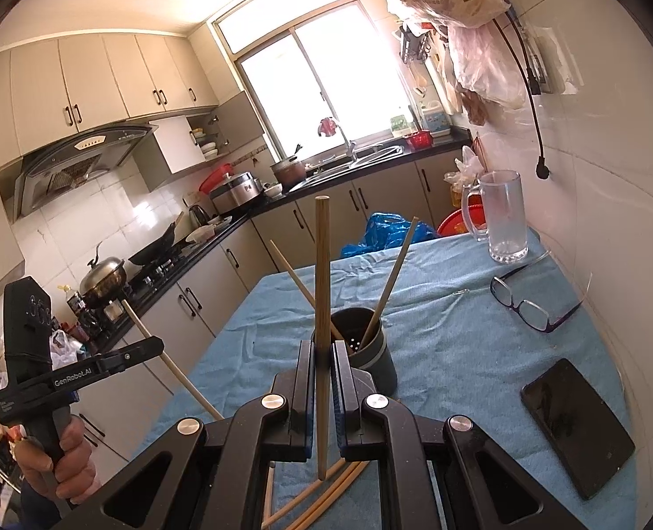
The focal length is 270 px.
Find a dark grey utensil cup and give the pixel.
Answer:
[374, 354]

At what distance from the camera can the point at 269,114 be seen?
1953mm

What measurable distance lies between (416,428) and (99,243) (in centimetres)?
161.7

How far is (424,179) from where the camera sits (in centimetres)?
133.6

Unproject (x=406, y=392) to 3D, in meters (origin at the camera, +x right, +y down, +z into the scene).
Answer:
(0.098, 0.152, 0.292)

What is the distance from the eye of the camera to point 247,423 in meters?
0.066

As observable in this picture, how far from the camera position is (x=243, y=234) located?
1.649 meters

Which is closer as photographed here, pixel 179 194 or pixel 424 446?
pixel 424 446

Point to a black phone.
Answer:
(578, 425)

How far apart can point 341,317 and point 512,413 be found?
0.231 m

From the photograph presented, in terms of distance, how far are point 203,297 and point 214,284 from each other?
0.358 ft

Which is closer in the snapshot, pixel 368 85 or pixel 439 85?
pixel 439 85

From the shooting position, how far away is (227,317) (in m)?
1.382

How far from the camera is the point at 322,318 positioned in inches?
4.29

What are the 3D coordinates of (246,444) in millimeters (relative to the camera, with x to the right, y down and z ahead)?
(-21, 47, 58)

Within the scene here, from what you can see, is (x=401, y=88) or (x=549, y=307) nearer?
(x=549, y=307)

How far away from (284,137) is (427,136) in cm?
119.9

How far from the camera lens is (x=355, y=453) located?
6.3 centimetres

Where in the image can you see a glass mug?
(502, 219)

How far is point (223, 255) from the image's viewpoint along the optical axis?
1.450m
